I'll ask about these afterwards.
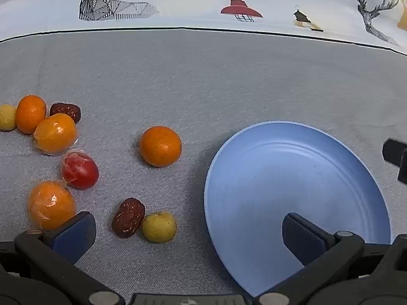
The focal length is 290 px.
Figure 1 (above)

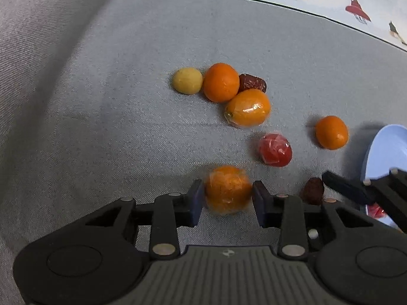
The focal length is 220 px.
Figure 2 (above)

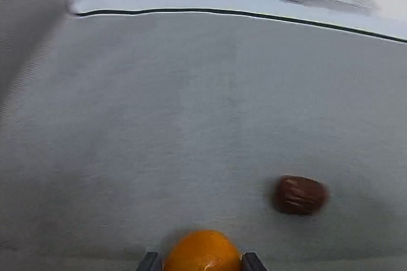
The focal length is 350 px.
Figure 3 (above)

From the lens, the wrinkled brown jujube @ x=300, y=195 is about 20 centimeters away.
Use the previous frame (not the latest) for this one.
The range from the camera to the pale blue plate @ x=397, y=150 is 26 centimeters.
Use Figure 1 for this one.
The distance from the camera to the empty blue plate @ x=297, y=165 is 29 centimeters.
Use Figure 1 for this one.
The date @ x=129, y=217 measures 2 centimeters across.
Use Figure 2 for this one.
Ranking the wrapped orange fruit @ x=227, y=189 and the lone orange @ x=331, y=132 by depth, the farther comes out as the lone orange.
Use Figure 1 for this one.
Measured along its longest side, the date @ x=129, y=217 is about 3 centimeters.
